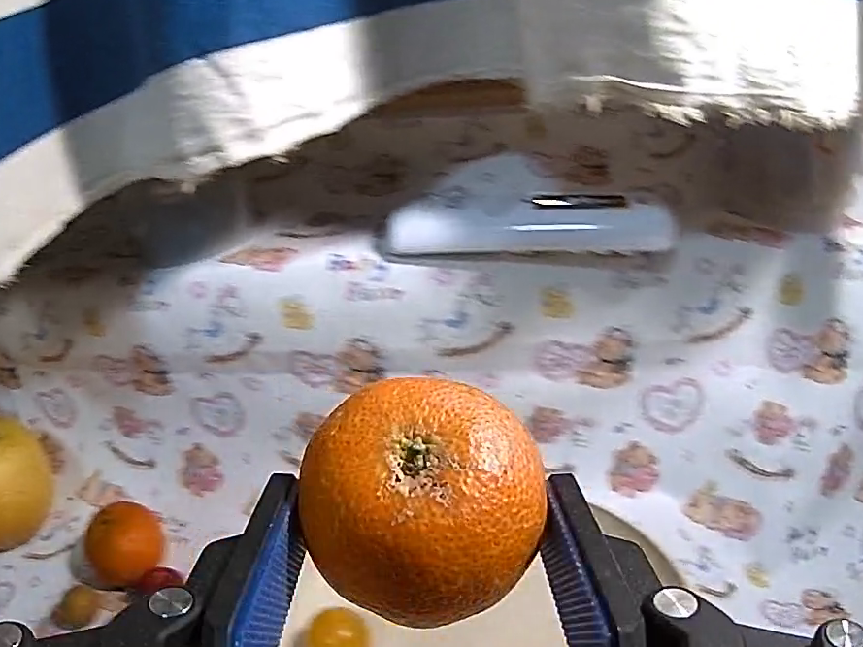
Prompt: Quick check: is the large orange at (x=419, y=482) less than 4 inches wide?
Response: Yes.

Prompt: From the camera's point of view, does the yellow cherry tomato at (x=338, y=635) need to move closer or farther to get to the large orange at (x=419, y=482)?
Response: Closer.

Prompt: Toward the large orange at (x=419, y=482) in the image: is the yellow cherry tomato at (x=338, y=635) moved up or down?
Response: Up.

